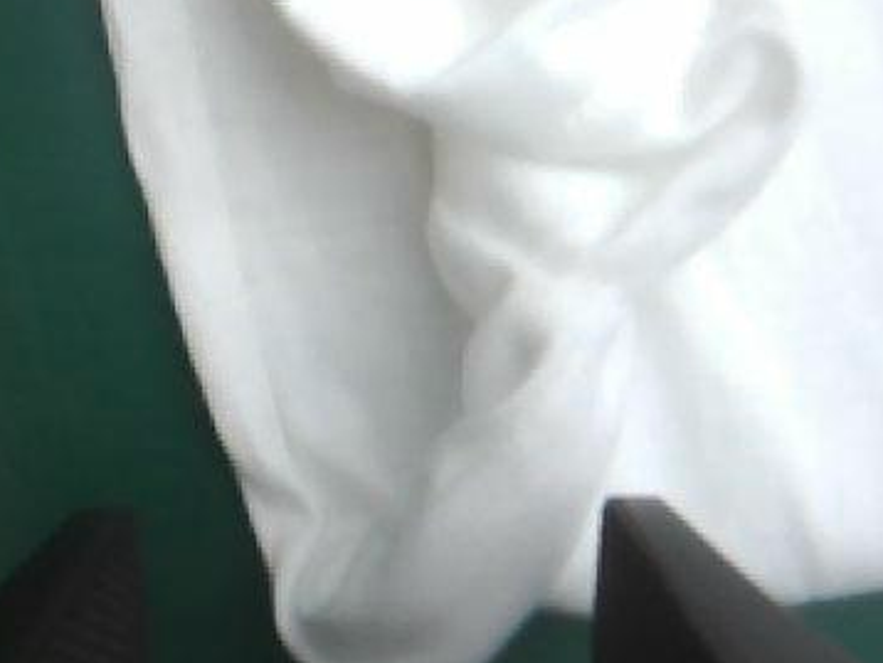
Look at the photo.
the cloth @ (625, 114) from gripper fingertips - 75 mm
